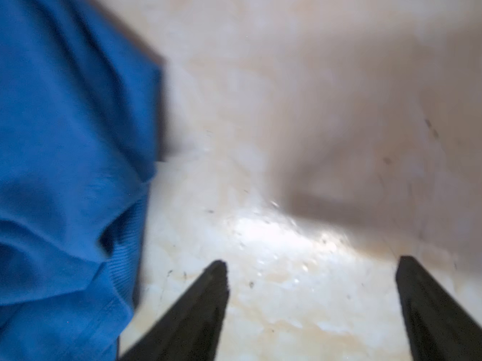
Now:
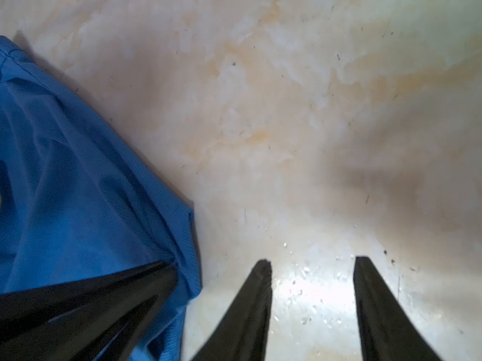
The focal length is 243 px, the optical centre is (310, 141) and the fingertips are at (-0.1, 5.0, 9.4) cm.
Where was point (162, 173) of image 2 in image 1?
[116, 17]
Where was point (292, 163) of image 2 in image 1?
[313, 4]
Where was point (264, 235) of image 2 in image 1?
[268, 106]
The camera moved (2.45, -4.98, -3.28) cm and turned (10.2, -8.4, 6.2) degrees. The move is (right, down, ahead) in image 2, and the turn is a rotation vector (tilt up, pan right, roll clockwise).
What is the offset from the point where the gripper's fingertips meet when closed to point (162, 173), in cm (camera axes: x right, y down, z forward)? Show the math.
Same point in image 1: (116, 17)
Lens distortion: small, but non-square pixels can throw off triangulation
Depth by eye ≈ 18.8 cm
Right of the camera ≈ -11.5 cm
Down from the camera ≈ 2.3 cm
Offset = (right, down, depth) − fingertips = (-11.5, 2.3, 18.8) − (-0.1, 5.0, 9.4) = (-11.4, -2.7, 9.4) cm
Between the fingers? no
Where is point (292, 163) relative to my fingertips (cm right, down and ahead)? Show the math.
Same point in image 1: (313, 4)
Lens distortion: small
Corrected for the turn = (313, 4) rotated by (-10.2, 8.4, -6.2) degrees = (336, 54)
Parallax in y = 54 − 163 = -109 px
Pixels from centre = 54 − 141 = -87 px
Depth = (focal length × move down − pixels from centre × move ahead) ÷ parallax = (243 × (-4.98) − (-87) × (-3.28)) ÷ (-109) = (-1210.14 − 285.36) ÷ (-109) = -1495.5 ÷ (-109) = 13.7 cm
Right of the camera = (x − centre x) × depth ÷ focal length = (292 − 310) × 13.7 ÷ 243 = -1.0 cm
Down from the camera = (y − centre y) × depth ÷ focal length = (163 − 141) × 13.7 ÷ 243 = 1.2 cm
Offset = (right, down, depth) − fingertips = (-1.0, 1.2, 13.7) − (-0.1, 5.0, 9.4) = (-0.9, -3.8, 4.3) cm
Between the fingers? no
